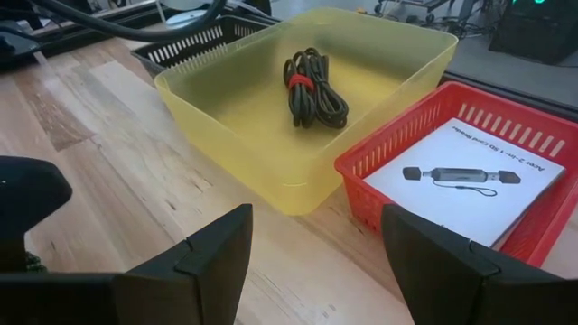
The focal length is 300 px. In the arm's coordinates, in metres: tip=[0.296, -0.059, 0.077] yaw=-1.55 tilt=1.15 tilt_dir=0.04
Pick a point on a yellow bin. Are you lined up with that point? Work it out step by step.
Yellow bin: at (270, 135)
Where the gripper would land if lowered straight down: (314, 312)
Gap right in the image ≈ -0.036 m
Gap up in the image ≈ 0.173 m
Image right, in the arm's axes = (cos(yaw), sin(yaw)) = (cos(-1.55), sin(-1.55)) = (0.021, -1.000)
Image up, in the arm's axes = (-sin(yaw), cos(yaw)) = (1.000, 0.021)
Move = gap right × image right + gap up × image up = -0.036 × (0.021, -1.000) + 0.173 × (1.000, 0.021) = (0.172, 0.040) m
New position = tip + move = (0.296, -0.059) + (0.172, 0.040) = (0.468, -0.019) m
Length of the move = √(0.172² + 0.040²) = 0.177 m
Lined up (within 0.02 m)? 0.177 ≥ 0.02, so no
